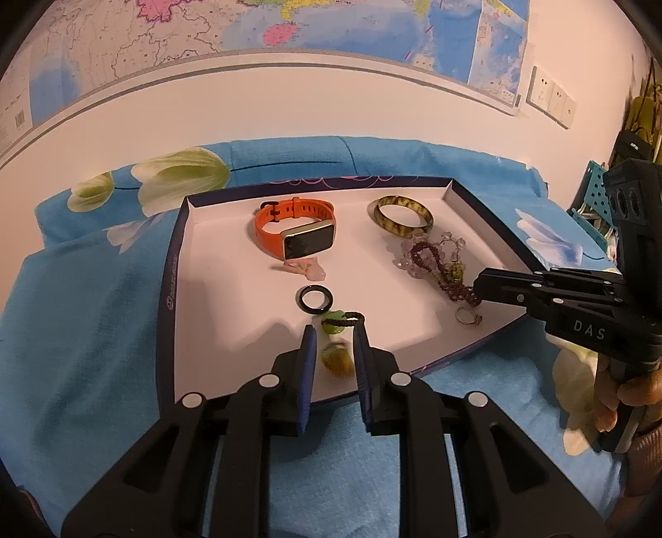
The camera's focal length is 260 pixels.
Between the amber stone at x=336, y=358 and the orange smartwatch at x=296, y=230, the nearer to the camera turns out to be the amber stone.
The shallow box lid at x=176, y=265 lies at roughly 0.151m from the camera.
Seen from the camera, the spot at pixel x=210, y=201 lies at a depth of 0.204m.
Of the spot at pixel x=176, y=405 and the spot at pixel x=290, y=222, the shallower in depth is the spot at pixel x=176, y=405.
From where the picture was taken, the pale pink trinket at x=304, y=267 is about 0.180m away.
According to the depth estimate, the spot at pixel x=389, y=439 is 0.109m from the camera.
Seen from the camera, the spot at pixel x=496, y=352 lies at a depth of 0.149m.
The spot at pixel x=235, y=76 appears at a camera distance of 0.204m.
